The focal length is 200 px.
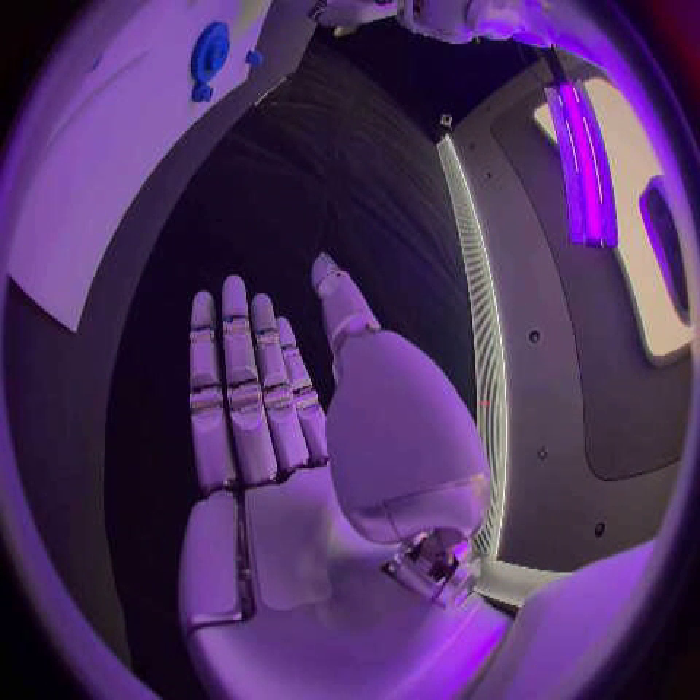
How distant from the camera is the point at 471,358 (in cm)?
113.8

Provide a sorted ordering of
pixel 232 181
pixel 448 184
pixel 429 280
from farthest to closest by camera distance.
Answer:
1. pixel 448 184
2. pixel 429 280
3. pixel 232 181

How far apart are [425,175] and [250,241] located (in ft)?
5.349

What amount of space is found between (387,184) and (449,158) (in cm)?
164.3

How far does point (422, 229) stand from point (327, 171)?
66.6 centimetres

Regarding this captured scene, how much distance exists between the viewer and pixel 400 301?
2.778ft

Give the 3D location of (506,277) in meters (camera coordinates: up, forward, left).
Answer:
(0.433, 1.149, -1.226)

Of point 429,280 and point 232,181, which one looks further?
point 429,280

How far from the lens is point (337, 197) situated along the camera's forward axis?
30.04 inches

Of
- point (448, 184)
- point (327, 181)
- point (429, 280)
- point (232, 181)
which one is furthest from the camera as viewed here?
point (448, 184)

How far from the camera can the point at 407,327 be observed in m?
0.839

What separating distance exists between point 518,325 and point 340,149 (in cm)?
143.5

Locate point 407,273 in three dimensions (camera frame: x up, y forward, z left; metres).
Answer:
(0.301, 0.917, -0.312)

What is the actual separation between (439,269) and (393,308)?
569 mm

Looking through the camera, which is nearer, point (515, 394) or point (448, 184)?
point (515, 394)

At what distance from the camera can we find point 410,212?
1.074 metres

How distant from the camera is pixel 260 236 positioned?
549 millimetres

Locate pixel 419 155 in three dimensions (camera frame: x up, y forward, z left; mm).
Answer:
(1510, 1475, -726)

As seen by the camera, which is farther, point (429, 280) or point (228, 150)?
point (429, 280)

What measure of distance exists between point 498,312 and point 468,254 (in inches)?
18.24

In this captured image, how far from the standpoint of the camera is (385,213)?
926mm

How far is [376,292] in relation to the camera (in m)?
0.775

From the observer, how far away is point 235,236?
1.659 ft
